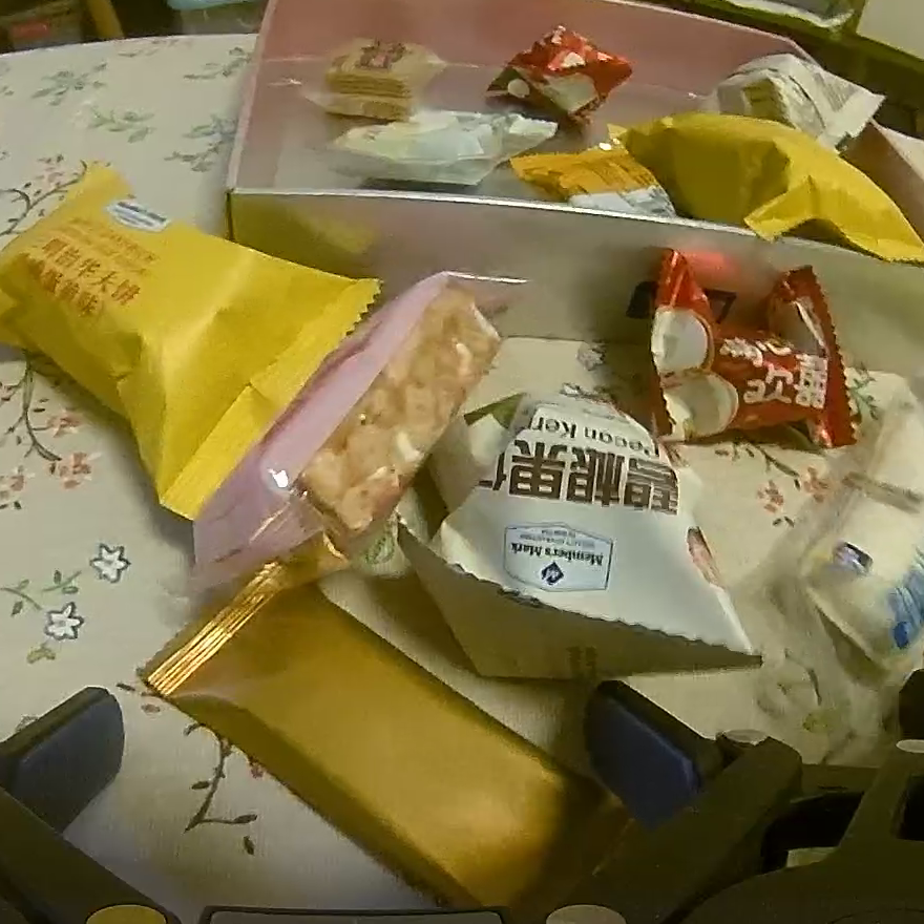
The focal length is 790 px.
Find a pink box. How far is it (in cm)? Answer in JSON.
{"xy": [567, 243], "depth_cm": 19.4}
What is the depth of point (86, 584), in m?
0.18
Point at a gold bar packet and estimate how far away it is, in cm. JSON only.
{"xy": [390, 749], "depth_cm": 15.2}
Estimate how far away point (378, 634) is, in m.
0.17
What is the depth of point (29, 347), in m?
0.21
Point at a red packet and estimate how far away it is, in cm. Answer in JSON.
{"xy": [744, 361], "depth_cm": 18.2}
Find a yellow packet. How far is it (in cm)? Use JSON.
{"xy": [146, 316], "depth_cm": 17.1}
